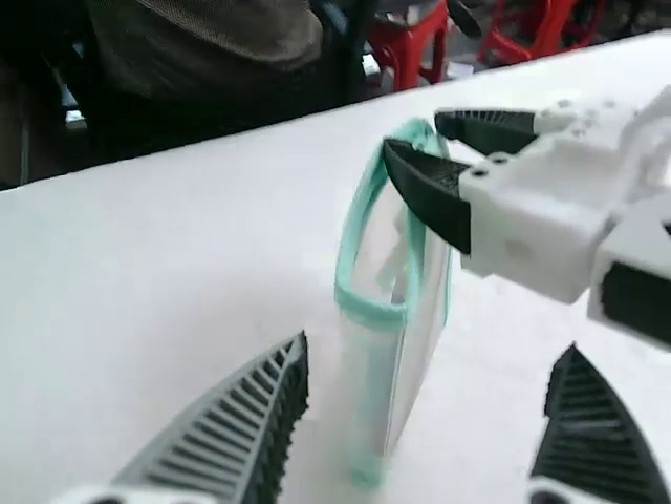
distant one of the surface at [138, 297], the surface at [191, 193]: the surface at [191, 193]
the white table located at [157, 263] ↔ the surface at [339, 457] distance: 247mm
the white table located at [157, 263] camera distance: 450mm
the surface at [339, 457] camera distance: 328mm
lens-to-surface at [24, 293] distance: 443mm
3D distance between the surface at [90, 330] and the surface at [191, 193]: 168mm
